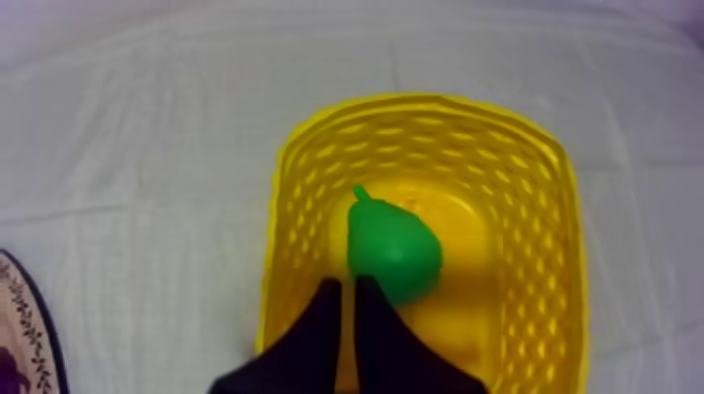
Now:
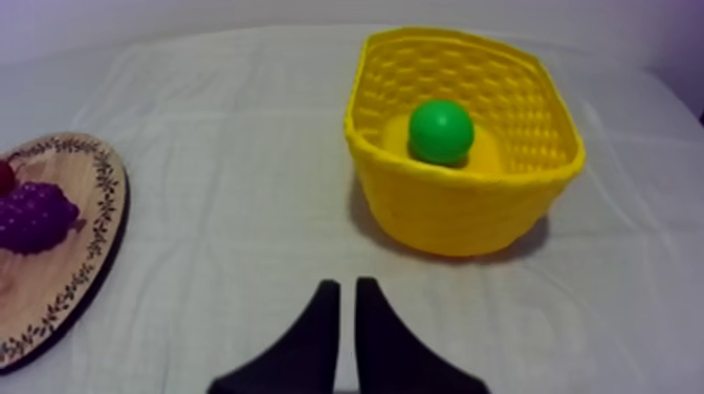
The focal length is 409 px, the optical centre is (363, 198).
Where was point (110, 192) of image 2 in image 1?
[38, 347]
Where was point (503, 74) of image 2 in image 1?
[507, 150]
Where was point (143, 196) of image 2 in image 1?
[70, 344]
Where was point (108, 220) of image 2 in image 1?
[48, 387]
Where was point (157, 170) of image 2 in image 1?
[75, 303]
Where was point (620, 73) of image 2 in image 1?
[655, 44]
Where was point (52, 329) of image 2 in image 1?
out of view
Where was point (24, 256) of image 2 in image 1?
out of view
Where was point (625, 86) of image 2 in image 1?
[661, 68]
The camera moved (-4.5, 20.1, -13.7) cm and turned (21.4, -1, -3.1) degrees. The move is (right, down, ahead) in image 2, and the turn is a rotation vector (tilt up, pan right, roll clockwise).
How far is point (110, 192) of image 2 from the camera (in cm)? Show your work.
Match in image 1: (38, 347)
Lens distortion: too large to triangulate
Depth ≈ 33.0 cm
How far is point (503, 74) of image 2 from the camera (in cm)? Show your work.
Match in image 1: (507, 150)
Lens distortion: too large to triangulate
Depth ≈ 39.6 cm
